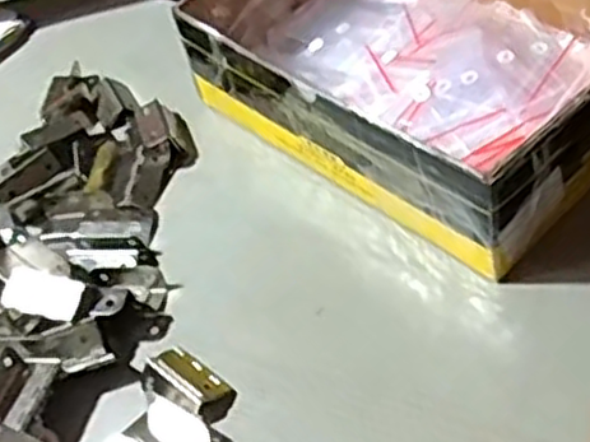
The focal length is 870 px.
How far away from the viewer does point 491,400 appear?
0.396m

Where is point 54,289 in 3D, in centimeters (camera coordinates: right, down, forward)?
(-11.9, 3.4, 45.8)

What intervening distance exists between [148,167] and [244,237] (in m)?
0.083

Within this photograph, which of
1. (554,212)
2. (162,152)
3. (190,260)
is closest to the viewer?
(554,212)

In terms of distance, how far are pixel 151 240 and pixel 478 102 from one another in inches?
7.88

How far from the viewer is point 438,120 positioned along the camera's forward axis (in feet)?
1.576

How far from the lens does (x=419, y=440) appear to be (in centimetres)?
38.9

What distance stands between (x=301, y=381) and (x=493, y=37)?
0.232m

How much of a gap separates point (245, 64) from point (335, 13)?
114 millimetres

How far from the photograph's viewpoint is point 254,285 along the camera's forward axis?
47.1cm

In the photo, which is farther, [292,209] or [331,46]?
[331,46]

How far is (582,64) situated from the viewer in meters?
0.484

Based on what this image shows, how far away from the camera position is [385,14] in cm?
56.0

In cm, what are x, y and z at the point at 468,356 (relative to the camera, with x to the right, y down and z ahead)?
(8.3, 6.5, 41.3)

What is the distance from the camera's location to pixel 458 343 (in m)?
0.419

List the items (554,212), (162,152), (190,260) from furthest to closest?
(162,152) → (190,260) → (554,212)

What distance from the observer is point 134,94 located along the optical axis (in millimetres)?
606

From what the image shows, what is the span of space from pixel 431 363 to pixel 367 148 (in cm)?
11.4

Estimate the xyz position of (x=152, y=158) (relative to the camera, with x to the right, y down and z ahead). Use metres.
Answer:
(-0.085, -0.038, 0.540)

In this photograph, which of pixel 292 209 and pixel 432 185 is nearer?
pixel 432 185

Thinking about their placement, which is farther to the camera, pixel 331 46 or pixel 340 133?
pixel 331 46

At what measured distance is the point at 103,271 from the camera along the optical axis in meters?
0.485

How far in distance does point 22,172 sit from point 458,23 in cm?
27.7
